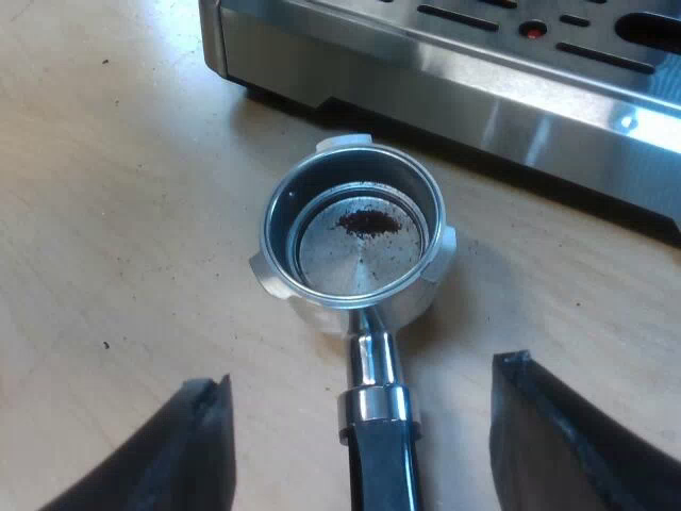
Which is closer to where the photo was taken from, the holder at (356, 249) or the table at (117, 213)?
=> the holder
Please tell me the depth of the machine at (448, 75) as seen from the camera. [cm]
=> 25.1 centimeters
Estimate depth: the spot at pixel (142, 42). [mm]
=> 385 millimeters
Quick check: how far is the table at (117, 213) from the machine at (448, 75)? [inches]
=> 6.6 inches
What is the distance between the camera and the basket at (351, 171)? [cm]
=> 22.2 centimeters
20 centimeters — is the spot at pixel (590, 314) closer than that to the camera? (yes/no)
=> no
